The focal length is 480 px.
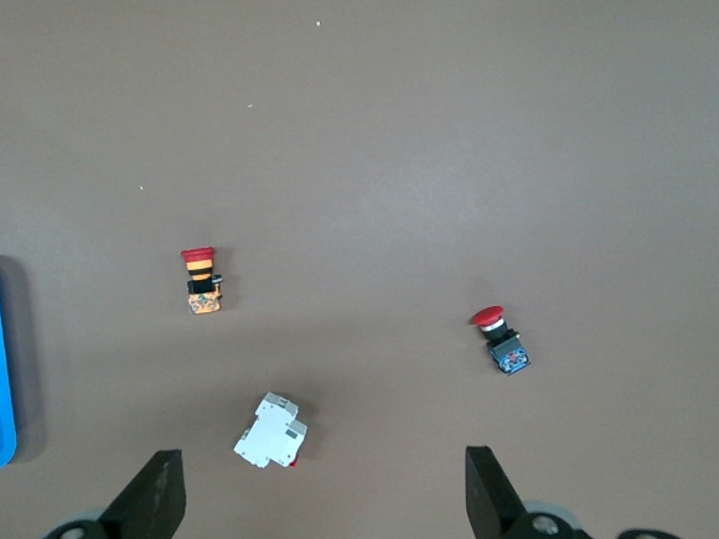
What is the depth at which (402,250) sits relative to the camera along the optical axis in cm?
59.1

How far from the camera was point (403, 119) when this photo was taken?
584 mm

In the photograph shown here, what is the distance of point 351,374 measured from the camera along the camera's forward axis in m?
0.60

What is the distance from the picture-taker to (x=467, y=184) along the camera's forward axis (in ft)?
1.92

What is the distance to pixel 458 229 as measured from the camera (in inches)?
23.19

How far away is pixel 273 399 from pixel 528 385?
1.041ft

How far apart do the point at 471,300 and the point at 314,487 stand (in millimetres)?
311

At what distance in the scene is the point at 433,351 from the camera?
1.954ft

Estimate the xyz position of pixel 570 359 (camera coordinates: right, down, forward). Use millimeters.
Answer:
(264, 113, 595)

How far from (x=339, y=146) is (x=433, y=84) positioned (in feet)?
0.44

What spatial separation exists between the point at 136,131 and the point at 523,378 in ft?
1.86

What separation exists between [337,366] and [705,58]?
57.7 cm

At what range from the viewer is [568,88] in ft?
1.91

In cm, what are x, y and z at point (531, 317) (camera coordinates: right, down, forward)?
(21.2, 6.0, 59.3)

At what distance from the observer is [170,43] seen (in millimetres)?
581

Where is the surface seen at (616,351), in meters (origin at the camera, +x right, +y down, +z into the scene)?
(0.321, 0.102, 0.594)

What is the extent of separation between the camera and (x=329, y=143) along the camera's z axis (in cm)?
58.6

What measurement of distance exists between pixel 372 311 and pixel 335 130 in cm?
22.5
